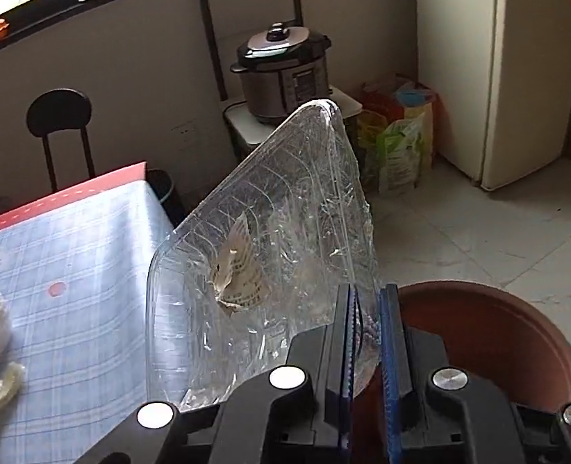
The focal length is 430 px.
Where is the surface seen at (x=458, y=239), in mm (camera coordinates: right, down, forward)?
(591, 32, 1391)

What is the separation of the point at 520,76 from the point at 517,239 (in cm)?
57.0

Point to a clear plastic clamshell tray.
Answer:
[261,266]

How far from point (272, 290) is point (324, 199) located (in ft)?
0.120

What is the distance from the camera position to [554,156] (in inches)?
59.96

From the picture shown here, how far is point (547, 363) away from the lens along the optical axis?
14.10 inches

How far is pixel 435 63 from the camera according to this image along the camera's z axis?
146.9cm

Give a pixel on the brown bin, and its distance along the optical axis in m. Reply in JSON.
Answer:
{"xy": [503, 335], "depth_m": 0.412}

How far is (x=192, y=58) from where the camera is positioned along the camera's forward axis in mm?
1401

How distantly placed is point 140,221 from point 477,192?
1368mm

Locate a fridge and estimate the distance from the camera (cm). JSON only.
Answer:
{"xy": [517, 1], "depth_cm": 100.8}

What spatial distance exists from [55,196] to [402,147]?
119.2 centimetres

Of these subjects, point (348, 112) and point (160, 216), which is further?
point (348, 112)

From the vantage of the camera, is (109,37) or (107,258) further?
(109,37)

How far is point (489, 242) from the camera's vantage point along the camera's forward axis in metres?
1.350

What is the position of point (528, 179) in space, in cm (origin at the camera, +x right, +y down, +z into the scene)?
(97.9, -20.0, 152.6)

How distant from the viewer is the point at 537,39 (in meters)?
1.121

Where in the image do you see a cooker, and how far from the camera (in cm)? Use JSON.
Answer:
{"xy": [281, 70], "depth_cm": 114.4}

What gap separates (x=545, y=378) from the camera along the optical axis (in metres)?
0.358

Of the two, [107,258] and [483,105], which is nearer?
[107,258]

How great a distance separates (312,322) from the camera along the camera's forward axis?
5.48 inches
